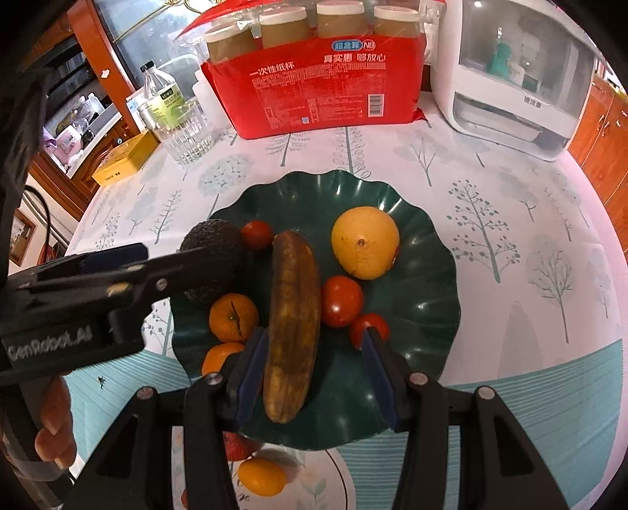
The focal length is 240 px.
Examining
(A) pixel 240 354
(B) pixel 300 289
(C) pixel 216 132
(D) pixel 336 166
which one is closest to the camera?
(A) pixel 240 354

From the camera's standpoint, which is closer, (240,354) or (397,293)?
(240,354)

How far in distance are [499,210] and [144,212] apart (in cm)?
49.2

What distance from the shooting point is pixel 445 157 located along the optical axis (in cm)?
25.5

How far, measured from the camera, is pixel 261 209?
0.23 m

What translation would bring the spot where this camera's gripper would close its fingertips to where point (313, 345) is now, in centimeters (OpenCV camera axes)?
(-0.2, 1.0, 1.4)

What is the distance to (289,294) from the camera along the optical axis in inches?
5.75

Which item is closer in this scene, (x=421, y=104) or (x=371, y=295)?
(x=371, y=295)

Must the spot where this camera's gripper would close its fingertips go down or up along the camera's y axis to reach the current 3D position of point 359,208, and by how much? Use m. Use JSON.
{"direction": "up", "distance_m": 0.082}

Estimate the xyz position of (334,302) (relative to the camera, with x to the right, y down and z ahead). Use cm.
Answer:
(1.4, 2.2, 16.3)

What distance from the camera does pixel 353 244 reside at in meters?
0.16

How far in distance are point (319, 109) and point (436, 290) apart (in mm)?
275

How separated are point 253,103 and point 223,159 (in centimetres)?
10.0

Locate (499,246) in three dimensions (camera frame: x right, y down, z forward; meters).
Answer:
(0.189, -0.023, 0.191)

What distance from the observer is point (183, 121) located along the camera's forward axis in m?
0.28

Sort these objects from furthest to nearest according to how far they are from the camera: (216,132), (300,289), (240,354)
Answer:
(216,132) > (300,289) > (240,354)

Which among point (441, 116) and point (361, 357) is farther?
point (441, 116)

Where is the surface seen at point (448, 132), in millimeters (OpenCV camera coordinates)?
(203, -210, 280)

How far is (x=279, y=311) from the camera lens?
0.476 feet

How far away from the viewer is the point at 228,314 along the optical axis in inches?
6.51

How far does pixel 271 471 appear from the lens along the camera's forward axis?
125 millimetres

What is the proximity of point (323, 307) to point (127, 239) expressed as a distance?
0.33 m

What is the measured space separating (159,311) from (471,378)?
30.9 cm

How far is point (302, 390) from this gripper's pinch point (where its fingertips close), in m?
0.04

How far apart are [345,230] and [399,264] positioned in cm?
5.7

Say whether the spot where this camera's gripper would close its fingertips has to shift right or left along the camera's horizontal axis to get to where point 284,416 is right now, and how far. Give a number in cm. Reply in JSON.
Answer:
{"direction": "left", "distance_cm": 2.1}

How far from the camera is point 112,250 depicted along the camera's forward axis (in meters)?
0.13
